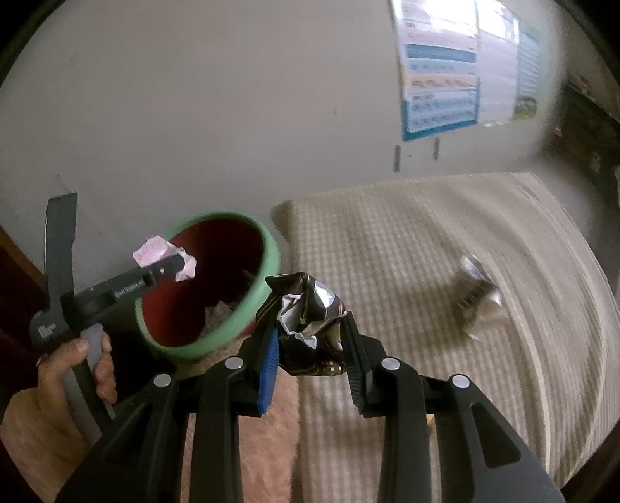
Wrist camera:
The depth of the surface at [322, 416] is 189 mm.
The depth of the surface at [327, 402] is 196 mm.
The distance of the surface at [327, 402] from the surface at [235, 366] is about 163 mm.
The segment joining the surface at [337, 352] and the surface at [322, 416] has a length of 129 mm.
